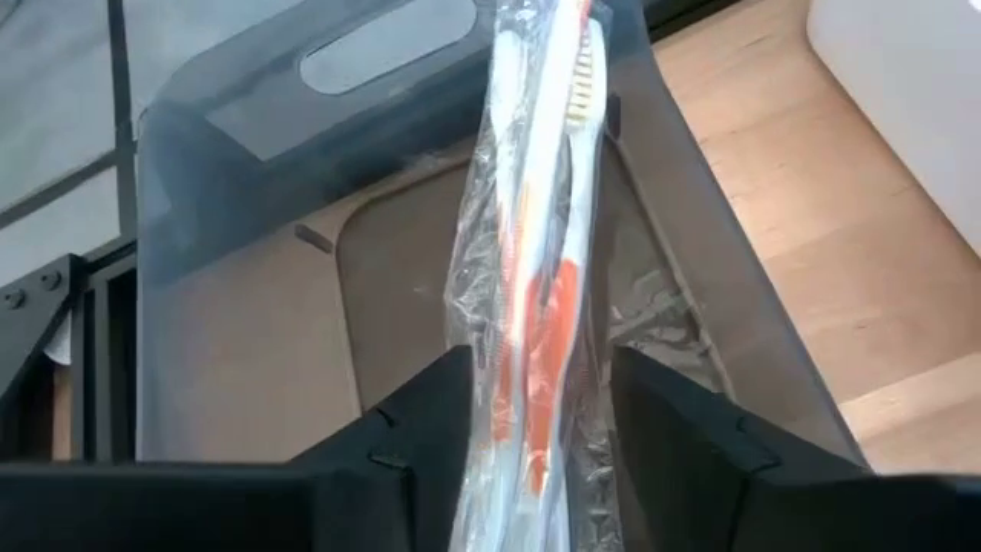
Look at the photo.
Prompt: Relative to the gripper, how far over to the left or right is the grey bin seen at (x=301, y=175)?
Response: 8.6 cm left

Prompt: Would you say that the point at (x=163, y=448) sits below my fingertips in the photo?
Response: Yes

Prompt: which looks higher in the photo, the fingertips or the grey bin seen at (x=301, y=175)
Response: The grey bin seen at (x=301, y=175)

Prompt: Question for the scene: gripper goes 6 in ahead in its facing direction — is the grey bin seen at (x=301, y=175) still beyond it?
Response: No

